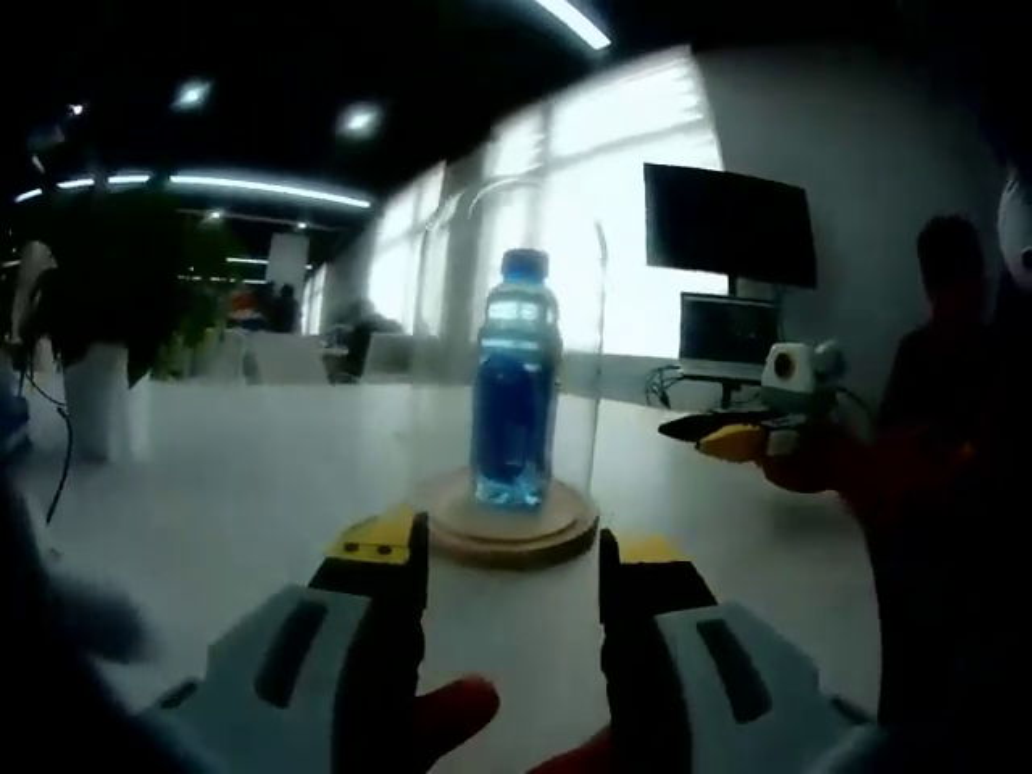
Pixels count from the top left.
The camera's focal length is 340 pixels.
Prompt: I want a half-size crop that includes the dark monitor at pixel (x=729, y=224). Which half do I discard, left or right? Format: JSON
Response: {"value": "left"}

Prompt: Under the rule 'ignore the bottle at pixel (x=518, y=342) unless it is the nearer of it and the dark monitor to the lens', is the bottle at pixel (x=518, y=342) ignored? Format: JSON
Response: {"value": "no"}

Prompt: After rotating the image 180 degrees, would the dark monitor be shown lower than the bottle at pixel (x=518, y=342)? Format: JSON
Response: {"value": "yes"}

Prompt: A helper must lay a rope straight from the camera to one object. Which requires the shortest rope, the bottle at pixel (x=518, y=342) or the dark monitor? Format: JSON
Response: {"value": "the bottle"}

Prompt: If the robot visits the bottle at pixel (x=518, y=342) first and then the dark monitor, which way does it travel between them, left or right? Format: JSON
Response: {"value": "right"}

